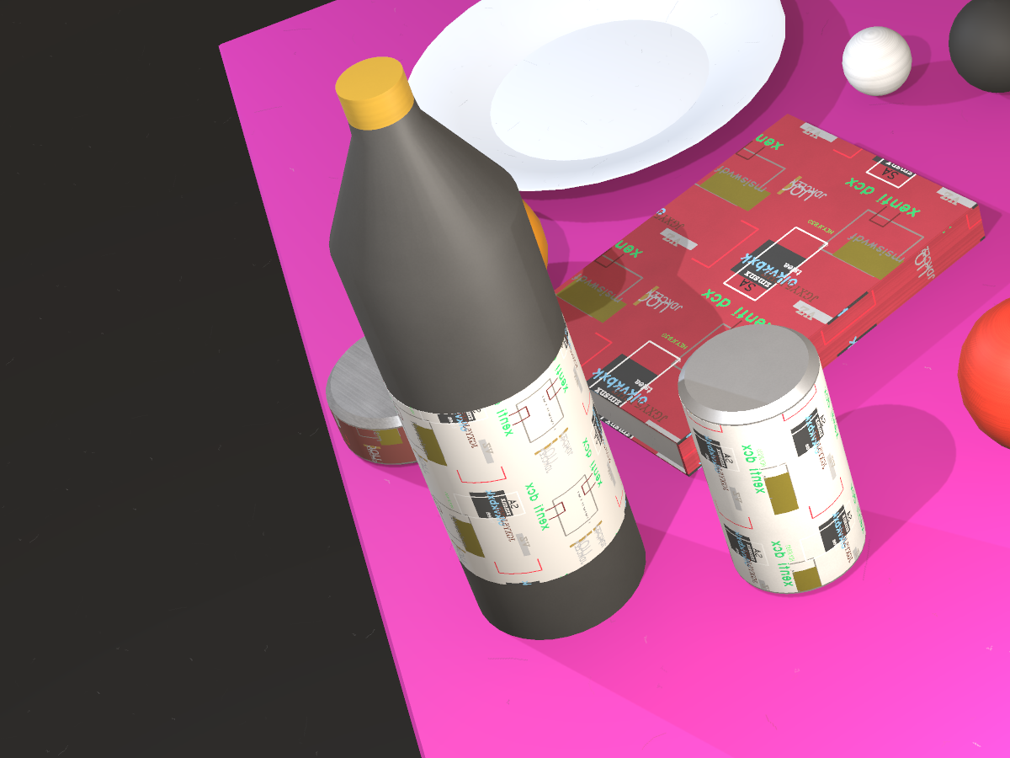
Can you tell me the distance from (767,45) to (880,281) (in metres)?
0.24

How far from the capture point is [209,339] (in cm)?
311.0

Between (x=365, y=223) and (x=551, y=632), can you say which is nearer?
(x=365, y=223)

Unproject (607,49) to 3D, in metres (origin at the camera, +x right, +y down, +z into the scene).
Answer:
(0.064, -0.205, 1.618)

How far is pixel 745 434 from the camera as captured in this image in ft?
3.84

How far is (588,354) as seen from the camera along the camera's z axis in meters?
1.38

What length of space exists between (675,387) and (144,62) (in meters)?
2.39

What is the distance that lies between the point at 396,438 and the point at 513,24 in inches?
15.06

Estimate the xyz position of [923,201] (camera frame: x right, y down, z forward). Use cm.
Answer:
(22.4, -9.5, 139.4)

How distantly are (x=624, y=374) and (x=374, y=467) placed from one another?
0.481ft

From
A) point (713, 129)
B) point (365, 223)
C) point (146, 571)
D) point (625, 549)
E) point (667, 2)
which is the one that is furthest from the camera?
point (146, 571)

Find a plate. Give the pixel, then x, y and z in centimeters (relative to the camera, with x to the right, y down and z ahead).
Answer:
(595, 81), at (5.5, -18.2, 159.6)

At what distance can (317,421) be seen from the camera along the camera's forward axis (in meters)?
2.94

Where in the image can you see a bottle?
(480, 365)

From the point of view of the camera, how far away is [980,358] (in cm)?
123.5

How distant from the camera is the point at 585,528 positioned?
1231 mm

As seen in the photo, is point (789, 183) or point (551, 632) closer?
point (551, 632)

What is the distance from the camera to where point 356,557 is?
2.76 meters

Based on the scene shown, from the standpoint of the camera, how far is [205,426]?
299.2 centimetres
